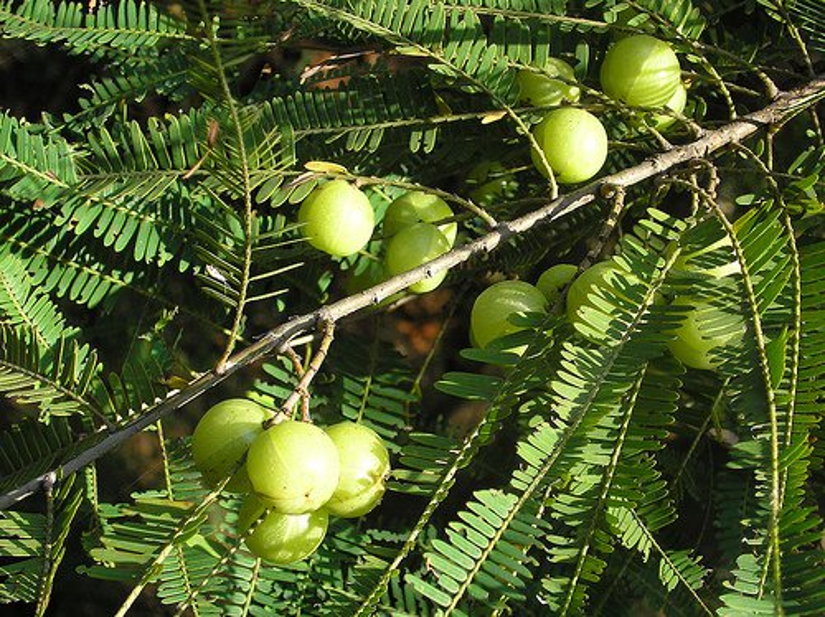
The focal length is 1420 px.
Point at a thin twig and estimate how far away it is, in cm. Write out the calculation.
Location: (307, 375)
Edges: (268, 428), (334, 322)
Apparent size = sqrt((334 - 268)^2 + (428 - 322)^2) = 125 px
Actual size: about 4.2 cm
Distance from the camera = focal length * actual size / apparent size = 1420 * 4.2 / 125 = 47.7 cm
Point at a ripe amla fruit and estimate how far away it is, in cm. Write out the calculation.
Location: (226, 441)
Edges: (210, 485), (243, 400)
Apparent size = sqrt((243 - 210)^2 + (485 - 400)^2) = 91 px
Actual size: about 3.1 cm
Distance from the camera = focal length * actual size / apparent size = 1420 * 3.1 / 91 = 48.4 cm
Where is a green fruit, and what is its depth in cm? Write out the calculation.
Location: (294, 467)
Edges: (266, 431), (320, 505)
Apparent size = sqrt((320 - 266)^2 + (505 - 431)^2) = 92 px
Actual size: about 3.0 cm
Distance from the camera = focal length * actual size / apparent size = 1420 * 3.0 / 92 = 46.3 cm
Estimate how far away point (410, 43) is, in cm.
55.8
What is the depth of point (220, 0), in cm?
39.5
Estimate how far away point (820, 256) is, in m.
0.489
